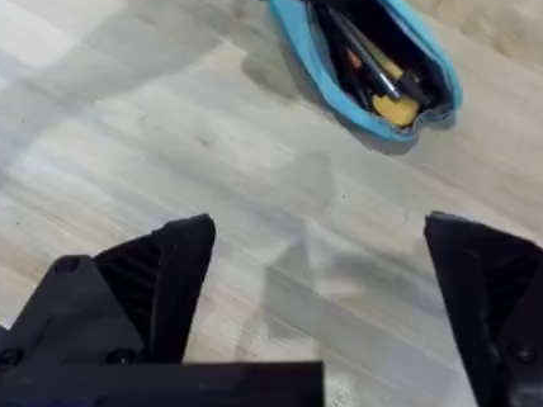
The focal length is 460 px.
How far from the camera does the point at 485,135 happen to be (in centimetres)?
41.8

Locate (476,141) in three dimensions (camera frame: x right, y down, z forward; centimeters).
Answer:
(19.2, -5.8, 41.8)

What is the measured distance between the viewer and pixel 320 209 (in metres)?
0.432

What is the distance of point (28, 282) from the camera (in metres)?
0.460

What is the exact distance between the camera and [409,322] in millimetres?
417

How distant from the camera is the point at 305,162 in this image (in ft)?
1.431

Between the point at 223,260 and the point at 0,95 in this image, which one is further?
the point at 0,95

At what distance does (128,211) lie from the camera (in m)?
0.453

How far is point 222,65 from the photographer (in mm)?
451

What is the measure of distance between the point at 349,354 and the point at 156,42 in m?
0.348

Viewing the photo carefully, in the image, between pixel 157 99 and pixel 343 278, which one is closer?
pixel 343 278

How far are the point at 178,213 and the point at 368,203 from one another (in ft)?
0.586

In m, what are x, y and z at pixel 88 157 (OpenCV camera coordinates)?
(-0.173, -0.044, 0.460)

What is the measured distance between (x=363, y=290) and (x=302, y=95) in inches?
7.58

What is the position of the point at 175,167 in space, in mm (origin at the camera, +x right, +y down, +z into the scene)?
(-90, -34, 450)

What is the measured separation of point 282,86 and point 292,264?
6.65 inches

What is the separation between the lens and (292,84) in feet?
1.450

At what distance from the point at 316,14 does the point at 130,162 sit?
22.1 centimetres

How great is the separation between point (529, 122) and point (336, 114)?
18.2cm

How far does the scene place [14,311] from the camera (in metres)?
0.460

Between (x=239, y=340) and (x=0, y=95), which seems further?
(x=0, y=95)
